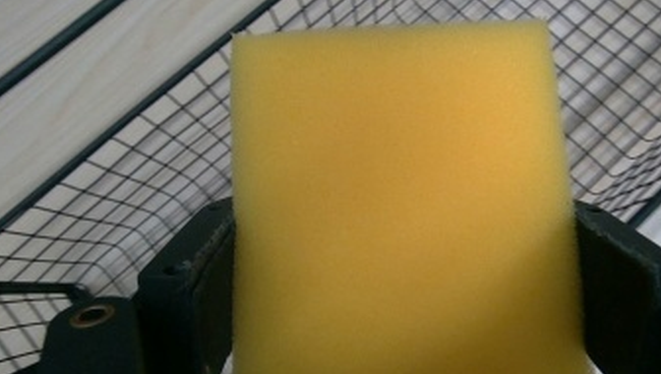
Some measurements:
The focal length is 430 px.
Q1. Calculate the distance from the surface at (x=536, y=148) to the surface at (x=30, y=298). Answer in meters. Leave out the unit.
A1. 0.260

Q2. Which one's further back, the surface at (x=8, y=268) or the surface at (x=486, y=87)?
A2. surface at (x=8, y=268)

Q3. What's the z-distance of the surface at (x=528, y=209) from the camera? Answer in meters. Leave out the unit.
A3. 0.078

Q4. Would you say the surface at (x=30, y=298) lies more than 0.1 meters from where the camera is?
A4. Yes

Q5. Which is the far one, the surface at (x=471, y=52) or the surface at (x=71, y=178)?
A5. surface at (x=71, y=178)

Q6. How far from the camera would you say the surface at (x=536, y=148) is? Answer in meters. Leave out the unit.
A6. 0.080

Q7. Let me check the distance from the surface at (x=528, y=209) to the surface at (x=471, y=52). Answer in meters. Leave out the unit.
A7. 0.033

